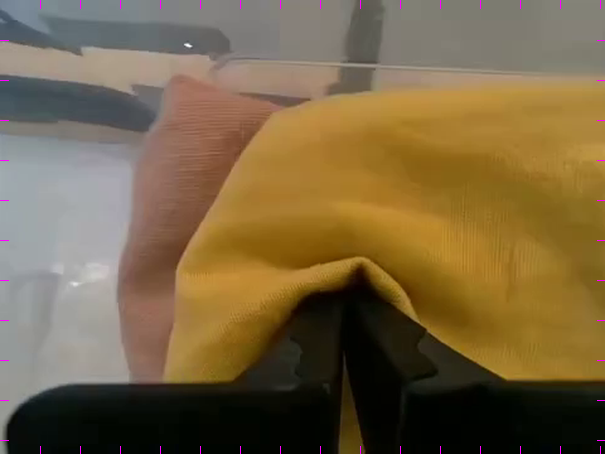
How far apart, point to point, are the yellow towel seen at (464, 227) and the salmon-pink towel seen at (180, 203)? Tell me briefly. Straight-line distance, the yellow towel seen at (464, 227) to the salmon-pink towel seen at (180, 203): 9.3 centimetres.
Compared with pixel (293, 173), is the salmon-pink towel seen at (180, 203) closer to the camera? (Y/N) N
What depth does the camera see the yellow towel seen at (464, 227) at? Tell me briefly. Measured from the camera, the yellow towel seen at (464, 227) is 12.7 centimetres away.
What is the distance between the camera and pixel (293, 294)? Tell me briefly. The distance from the camera to pixel (293, 294) is 9.1 centimetres.
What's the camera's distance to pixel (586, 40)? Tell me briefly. In camera coordinates, pixel (586, 40) has a depth of 20.6 centimetres.
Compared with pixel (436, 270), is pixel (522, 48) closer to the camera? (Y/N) N
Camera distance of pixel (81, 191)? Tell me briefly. Along the camera's viewing axis, pixel (81, 191) is 23.3 centimetres out.
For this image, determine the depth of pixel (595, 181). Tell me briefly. The range from the camera to pixel (595, 181) is 12.7 centimetres.
